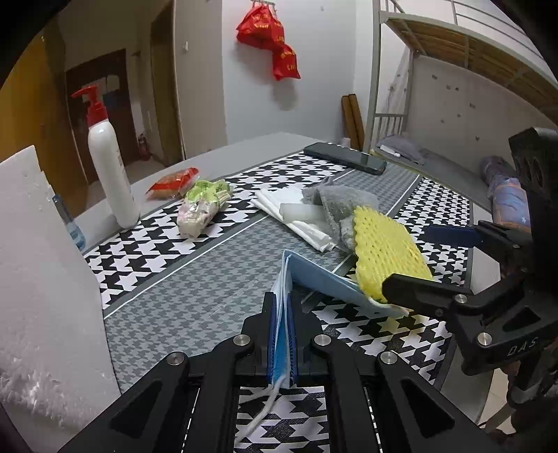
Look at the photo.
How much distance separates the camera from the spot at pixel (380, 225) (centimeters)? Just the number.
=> 14.9
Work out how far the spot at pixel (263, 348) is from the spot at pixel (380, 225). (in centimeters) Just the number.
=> 12.2
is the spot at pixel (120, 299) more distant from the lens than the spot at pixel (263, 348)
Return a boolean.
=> True
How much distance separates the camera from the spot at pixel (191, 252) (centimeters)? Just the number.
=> 20.6
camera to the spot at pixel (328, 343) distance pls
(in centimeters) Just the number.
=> 7.2
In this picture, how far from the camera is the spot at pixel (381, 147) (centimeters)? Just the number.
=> 129.7
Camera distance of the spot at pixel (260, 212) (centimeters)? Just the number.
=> 25.7
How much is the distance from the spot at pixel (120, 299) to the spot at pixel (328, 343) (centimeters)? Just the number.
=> 19.1
